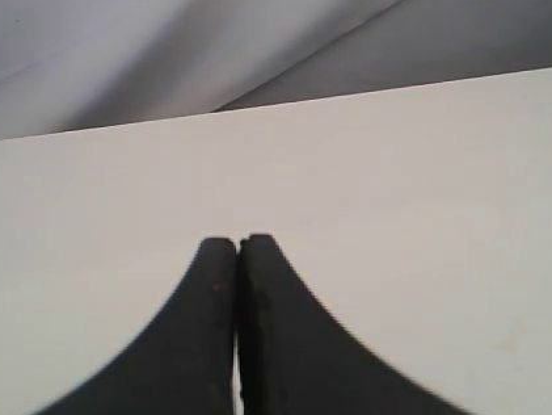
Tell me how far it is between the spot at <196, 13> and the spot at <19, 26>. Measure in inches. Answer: Estimated: 7.5 in.
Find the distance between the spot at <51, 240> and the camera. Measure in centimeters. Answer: The spot at <51, 240> sits about 43.5 cm away.
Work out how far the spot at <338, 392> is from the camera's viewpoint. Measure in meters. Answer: 0.070 m.
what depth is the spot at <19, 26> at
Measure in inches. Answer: Depth: 25.8 in.
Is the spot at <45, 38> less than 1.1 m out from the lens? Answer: yes
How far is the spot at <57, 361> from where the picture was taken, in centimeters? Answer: Maybe 34.8 cm.
